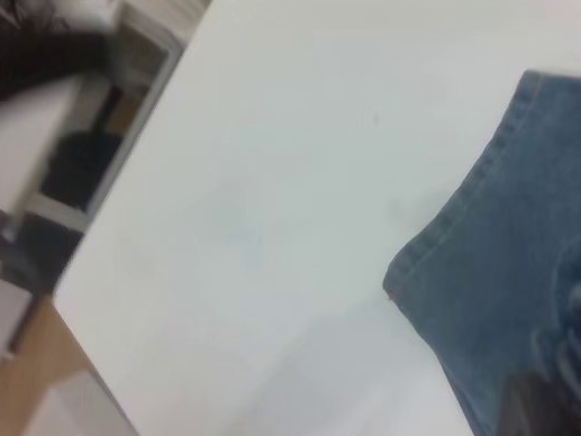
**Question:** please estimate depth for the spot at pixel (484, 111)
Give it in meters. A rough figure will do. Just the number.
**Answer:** 0.49

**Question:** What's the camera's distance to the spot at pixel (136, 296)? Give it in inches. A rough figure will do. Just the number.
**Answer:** 29

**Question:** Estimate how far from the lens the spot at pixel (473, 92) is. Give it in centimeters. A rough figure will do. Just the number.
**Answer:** 51

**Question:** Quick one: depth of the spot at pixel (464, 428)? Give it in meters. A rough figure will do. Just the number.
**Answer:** 0.40

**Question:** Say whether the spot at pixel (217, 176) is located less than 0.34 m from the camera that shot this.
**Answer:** No.

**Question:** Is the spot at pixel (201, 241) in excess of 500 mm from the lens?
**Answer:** Yes.

